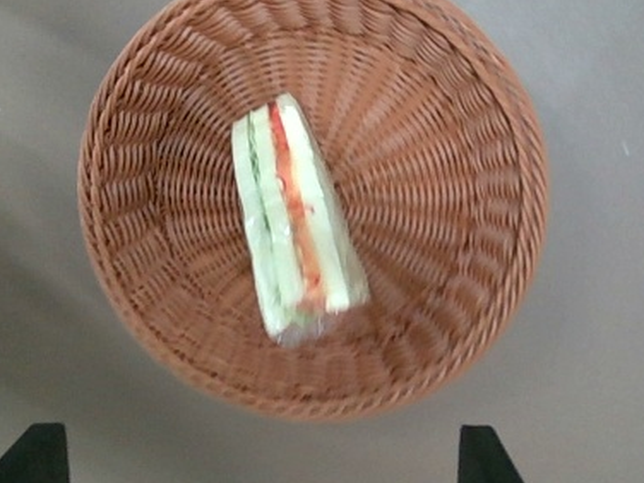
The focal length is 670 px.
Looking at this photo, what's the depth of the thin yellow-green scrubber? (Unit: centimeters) no thin yellow-green scrubber in view
how far away is the spot at (84, 322) from the spot at (202, 38)
(Unit: centimeters) approx. 23.9 cm
Point to the sandwich. (298, 221)
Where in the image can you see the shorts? not in view
